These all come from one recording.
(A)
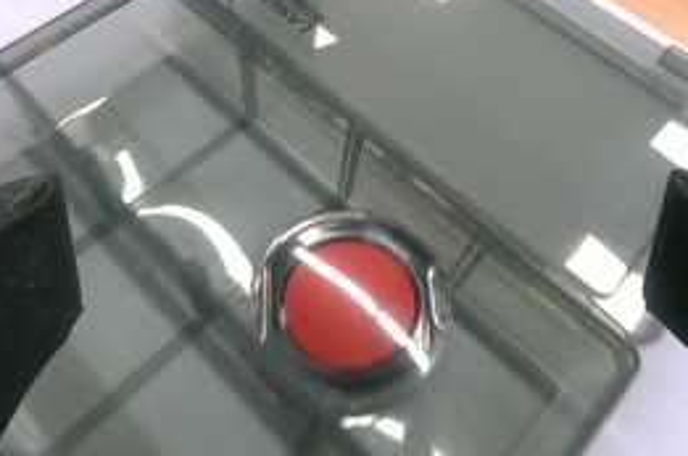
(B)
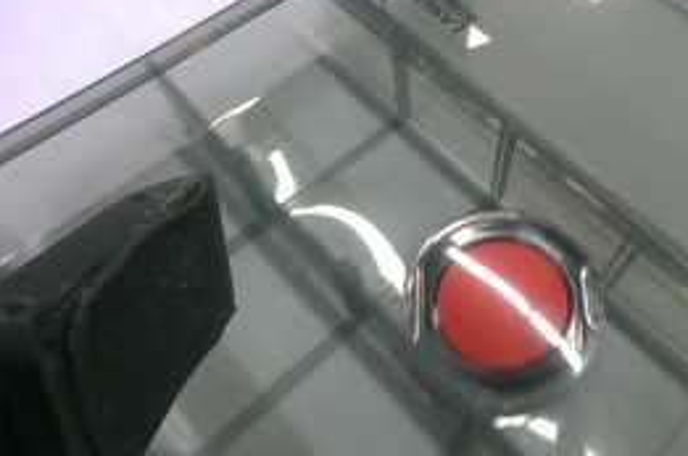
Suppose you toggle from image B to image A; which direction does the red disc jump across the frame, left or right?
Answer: Left
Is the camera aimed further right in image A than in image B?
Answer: Yes
